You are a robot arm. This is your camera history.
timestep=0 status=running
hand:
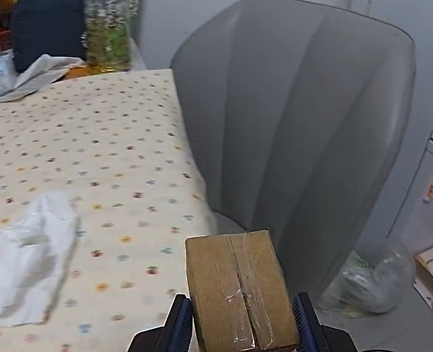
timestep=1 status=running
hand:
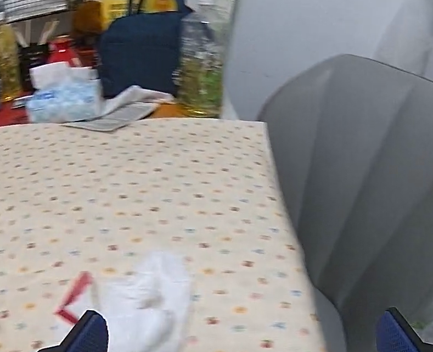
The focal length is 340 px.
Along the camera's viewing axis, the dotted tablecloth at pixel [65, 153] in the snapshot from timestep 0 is 35 cm out.
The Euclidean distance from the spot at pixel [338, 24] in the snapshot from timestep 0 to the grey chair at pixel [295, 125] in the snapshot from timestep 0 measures 20 cm.
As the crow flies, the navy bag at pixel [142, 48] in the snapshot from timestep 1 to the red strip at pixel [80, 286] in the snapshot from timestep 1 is 52 cm.
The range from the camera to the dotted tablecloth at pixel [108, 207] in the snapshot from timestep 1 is 37 cm.
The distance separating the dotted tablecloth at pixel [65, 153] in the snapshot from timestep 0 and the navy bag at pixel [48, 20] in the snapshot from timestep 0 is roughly 40 cm.
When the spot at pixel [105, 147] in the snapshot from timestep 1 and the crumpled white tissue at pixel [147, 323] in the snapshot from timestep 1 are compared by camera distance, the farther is the spot at pixel [105, 147] in the snapshot from timestep 1.
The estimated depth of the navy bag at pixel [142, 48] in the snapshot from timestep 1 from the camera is 64 cm.
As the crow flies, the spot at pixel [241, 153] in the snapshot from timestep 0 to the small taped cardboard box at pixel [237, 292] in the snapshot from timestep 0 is 56 cm.
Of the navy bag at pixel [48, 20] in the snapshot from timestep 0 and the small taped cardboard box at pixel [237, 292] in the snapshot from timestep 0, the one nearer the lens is the small taped cardboard box.
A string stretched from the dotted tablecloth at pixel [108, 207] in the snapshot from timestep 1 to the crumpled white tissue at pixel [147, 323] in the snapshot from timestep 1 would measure 18 cm.
